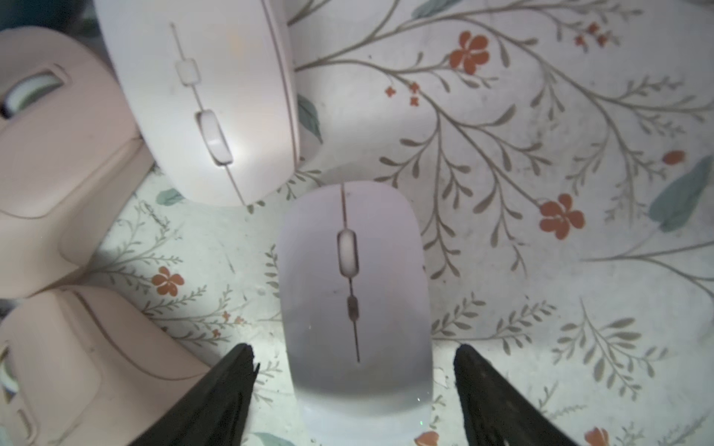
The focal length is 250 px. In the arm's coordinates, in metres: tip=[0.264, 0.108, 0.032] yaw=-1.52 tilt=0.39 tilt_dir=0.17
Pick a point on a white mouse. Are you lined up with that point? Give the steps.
White mouse: pixel (202, 59)
Where the gripper would land: (355, 361)
Error right in the picture ≈ -0.049 m
Error up in the picture ≈ 0.099 m
Picture right, in the arm's axes = (cos(yaw), sin(yaw)) = (cos(-1.52), sin(-1.52)) = (0.051, -0.999)
Picture up, in the arm's axes = (-sin(yaw), cos(yaw)) = (0.999, 0.051)
Move = error right · picture right + error up · picture up = -0.049 · (0.051, -0.999) + 0.099 · (0.999, 0.051) = (0.096, 0.054) m
Target = tip + move = (0.264, 0.108) + (0.096, 0.054) = (0.360, 0.162) m
Distance to move = √(0.096² + 0.054²) = 0.110 m
Lined up (within 0.02 m)? 0.110 ≥ 0.02, so no
